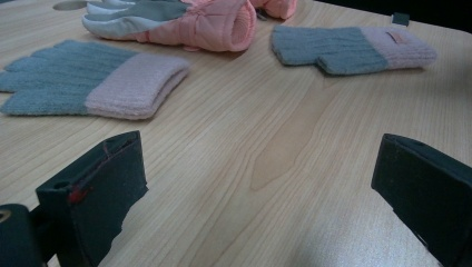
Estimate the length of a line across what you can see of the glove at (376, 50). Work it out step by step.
Real size ≈ 16.3 cm
Endpoints: (273, 49), (434, 51)
Size in the image = sqrt((434 - 273)^2 + (51 - 49)^2) = 161 px
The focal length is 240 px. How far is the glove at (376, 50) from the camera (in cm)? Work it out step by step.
Depth = focal length * real size / size in the image = 240 * 16.3 / 161 = 24.3 cm
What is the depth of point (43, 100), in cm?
18.3
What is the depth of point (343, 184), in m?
0.147
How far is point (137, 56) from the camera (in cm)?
22.5
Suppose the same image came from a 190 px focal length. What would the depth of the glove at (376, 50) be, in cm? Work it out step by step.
Depth = focal length * real size / size in the image = 190 * 16.3 / 161 = 19.2 cm
